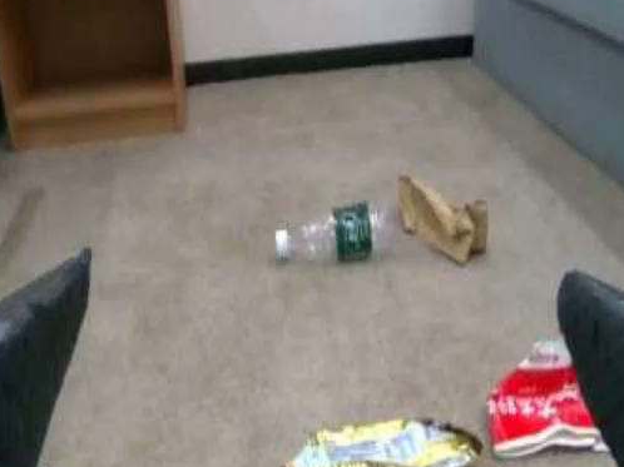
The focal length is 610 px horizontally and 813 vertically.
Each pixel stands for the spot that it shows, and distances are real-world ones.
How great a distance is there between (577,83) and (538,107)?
0.18 meters

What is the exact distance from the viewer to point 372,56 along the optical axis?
1.79m

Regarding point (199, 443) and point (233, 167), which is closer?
point (199, 443)

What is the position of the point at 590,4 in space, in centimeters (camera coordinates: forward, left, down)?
(117.5, -51.2, -31.4)

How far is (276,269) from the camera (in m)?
0.94

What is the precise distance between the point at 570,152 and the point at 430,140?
277mm

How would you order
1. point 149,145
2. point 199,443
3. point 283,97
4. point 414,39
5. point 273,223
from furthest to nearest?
point 414,39
point 283,97
point 149,145
point 273,223
point 199,443

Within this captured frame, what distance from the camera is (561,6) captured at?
1272mm

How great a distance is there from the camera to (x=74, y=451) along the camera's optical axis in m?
0.65

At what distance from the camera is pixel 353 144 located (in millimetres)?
1332

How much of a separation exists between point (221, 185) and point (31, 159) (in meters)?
0.47

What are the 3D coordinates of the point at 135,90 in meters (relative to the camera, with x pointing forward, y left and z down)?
(1.438, 0.412, -0.251)

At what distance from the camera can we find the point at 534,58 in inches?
56.08

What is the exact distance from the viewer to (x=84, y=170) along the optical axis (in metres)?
1.27

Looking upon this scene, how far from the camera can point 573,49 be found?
125.3 cm

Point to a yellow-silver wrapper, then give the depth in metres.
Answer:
(375, 461), 0.625 metres

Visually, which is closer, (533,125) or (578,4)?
(578,4)

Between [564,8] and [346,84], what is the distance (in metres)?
0.57

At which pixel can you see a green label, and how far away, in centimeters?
(355, 232), 92.4 centimeters
